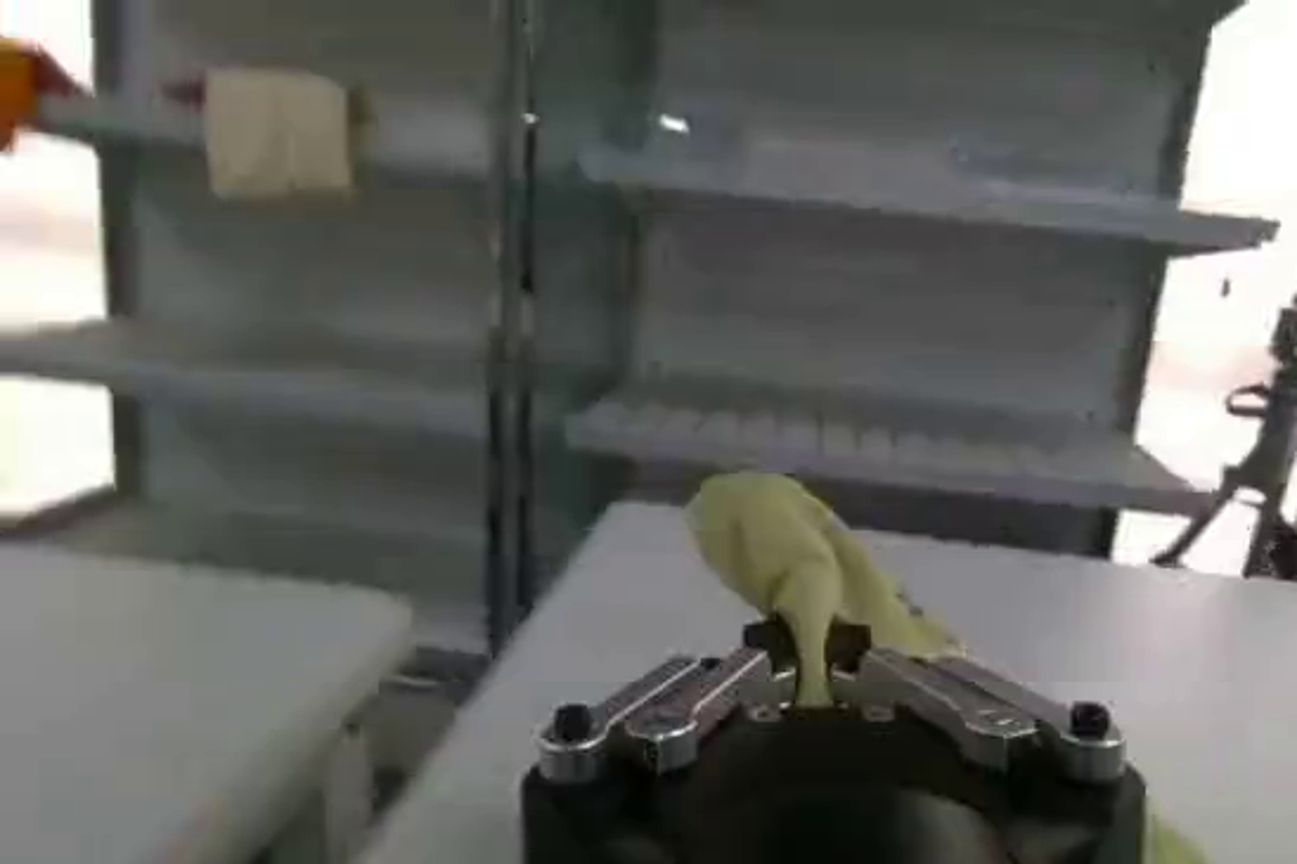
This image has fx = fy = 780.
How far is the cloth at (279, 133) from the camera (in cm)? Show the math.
Real size ≈ 18.9 cm
Edge pixels: (207, 133), (351, 133)
Size in pixels = 351 - 207 = 144 px
Depth = focal length · real size / size in pixels = 780 · 18.9 / 144 = 102.4 cm
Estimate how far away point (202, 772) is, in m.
0.314
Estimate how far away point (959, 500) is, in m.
1.396
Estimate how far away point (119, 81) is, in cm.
136.2
